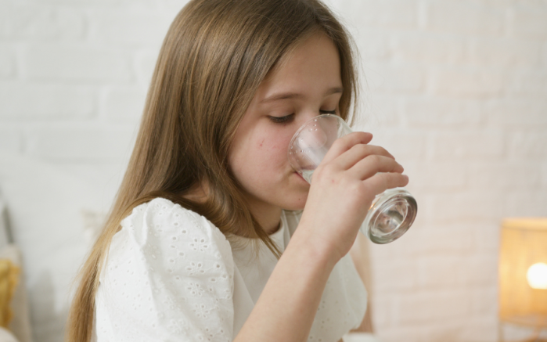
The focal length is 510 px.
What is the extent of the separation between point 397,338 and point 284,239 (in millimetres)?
837

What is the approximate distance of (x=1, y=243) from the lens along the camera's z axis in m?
1.04

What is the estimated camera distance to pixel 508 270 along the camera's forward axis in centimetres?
148

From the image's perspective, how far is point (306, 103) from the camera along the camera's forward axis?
2.15ft

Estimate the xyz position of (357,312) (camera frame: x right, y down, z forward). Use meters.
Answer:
(0.15, 0.26, 0.92)

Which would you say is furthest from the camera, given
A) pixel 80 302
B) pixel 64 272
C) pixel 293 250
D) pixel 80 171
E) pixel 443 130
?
pixel 443 130

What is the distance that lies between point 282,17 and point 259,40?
0.05 metres

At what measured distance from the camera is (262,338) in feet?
1.61

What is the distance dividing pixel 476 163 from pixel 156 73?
3.92 feet

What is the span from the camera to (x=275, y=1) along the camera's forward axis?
2.34ft

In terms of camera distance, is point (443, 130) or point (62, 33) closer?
point (62, 33)

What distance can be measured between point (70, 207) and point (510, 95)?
1377 millimetres

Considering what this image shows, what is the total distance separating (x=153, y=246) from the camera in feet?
1.88

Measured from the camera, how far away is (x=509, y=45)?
5.37 feet

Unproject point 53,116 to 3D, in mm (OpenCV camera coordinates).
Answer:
(-527, -131, 1219)

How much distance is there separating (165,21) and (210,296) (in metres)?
0.92

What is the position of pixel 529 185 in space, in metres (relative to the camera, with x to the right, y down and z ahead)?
(0.86, 0.05, 1.68)

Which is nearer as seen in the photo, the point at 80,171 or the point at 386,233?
the point at 386,233

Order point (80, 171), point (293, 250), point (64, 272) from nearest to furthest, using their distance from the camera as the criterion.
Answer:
point (293, 250)
point (64, 272)
point (80, 171)

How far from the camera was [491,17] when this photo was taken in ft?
5.30

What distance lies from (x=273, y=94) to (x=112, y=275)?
0.29 m

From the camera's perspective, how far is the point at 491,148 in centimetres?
164

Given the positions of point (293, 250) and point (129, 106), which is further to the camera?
point (129, 106)
